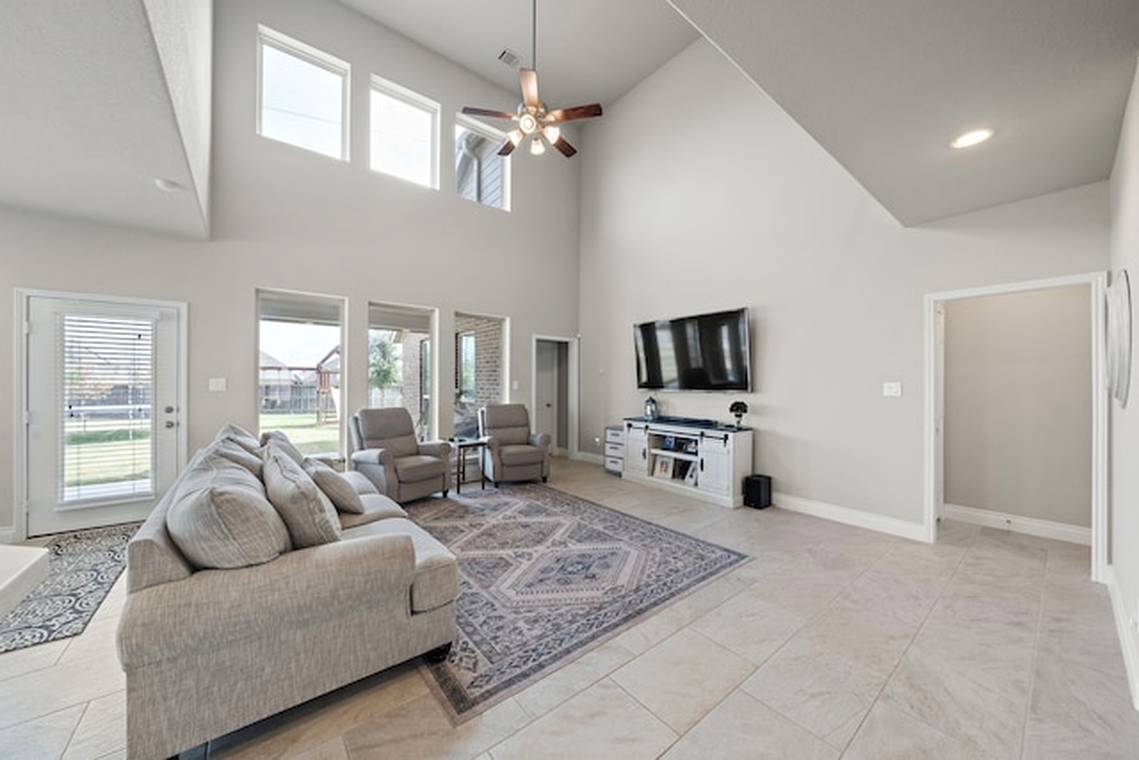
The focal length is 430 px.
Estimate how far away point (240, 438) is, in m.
2.96
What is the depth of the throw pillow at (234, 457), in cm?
241.0
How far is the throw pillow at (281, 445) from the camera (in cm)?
323.1
